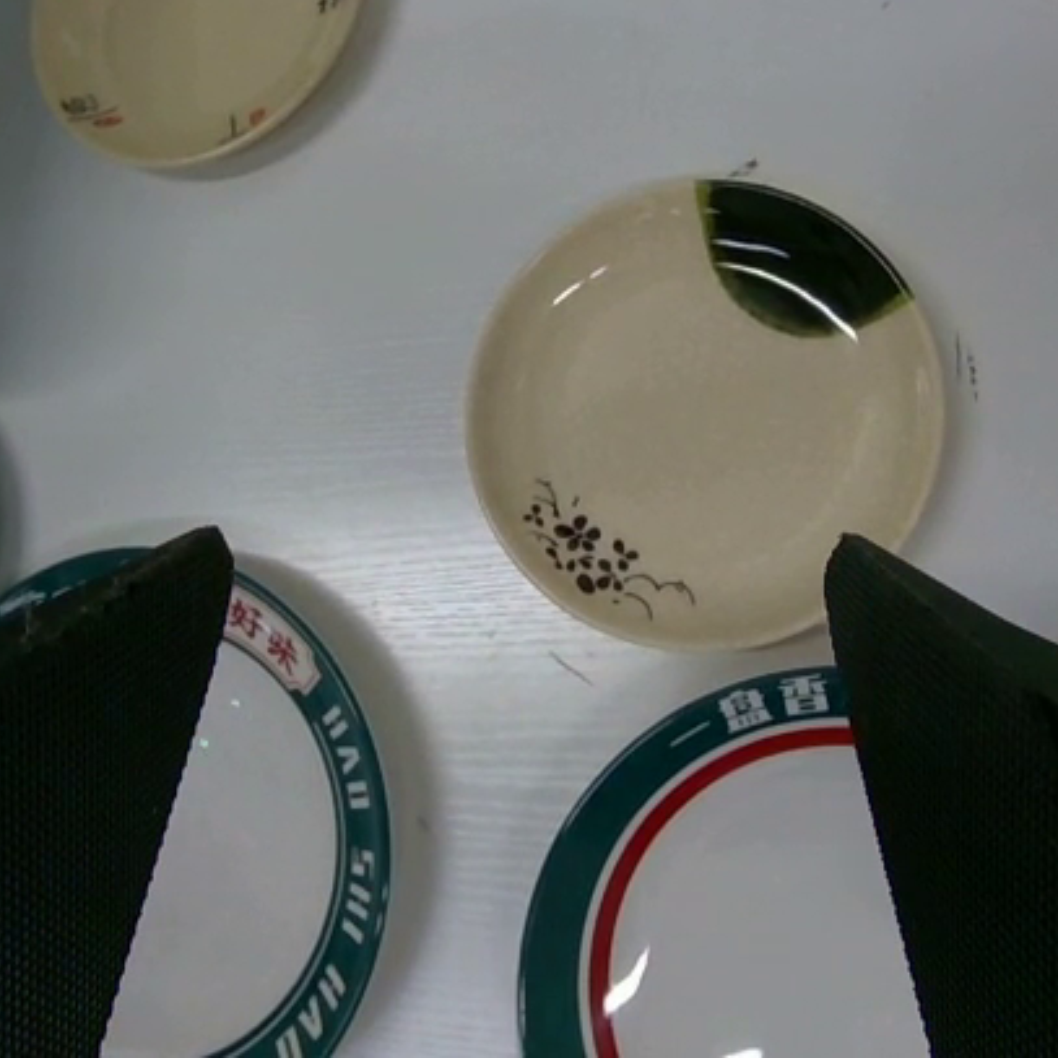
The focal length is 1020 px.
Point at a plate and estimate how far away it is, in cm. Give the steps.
Position in the image: (705, 401)
Opposite edges: (536, 582), (872, 246)
Span in pixels = sqrt((872 - 536)**2 + (582 - 246)**2) = 475 px
Actual span ~ 14.9 cm
Distance = focal length * actual span / span in pixels = 1020 * 14.9 / 475 = 32.0 cm
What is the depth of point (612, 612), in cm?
32.4
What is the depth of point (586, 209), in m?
0.360
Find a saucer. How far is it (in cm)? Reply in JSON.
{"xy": [710, 908], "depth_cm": 30.9}
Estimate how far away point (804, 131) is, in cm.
34.5
